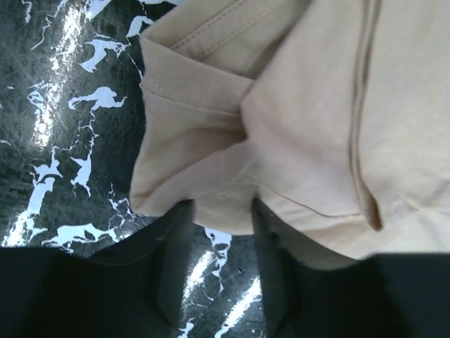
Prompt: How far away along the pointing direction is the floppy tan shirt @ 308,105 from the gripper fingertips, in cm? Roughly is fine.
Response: 3 centimetres or so.

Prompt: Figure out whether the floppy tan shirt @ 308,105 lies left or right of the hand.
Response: Right.

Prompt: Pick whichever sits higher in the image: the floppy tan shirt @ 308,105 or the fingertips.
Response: The floppy tan shirt @ 308,105 is higher in the image.

